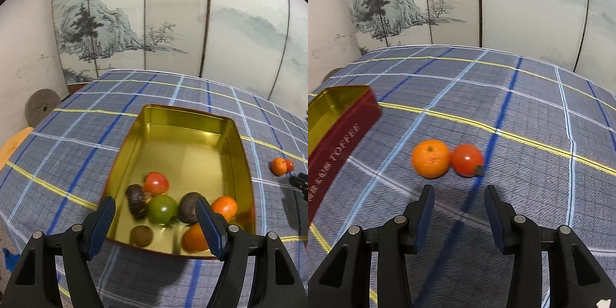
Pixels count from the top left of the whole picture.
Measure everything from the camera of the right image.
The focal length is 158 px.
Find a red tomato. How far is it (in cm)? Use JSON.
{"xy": [467, 159], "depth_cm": 13.7}
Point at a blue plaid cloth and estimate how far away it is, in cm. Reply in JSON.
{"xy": [536, 118], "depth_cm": 20.3}
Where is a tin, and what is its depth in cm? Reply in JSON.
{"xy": [331, 159], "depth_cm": 14.5}
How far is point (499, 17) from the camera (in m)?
0.524
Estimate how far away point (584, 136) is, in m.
0.177
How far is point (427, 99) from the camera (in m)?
0.239
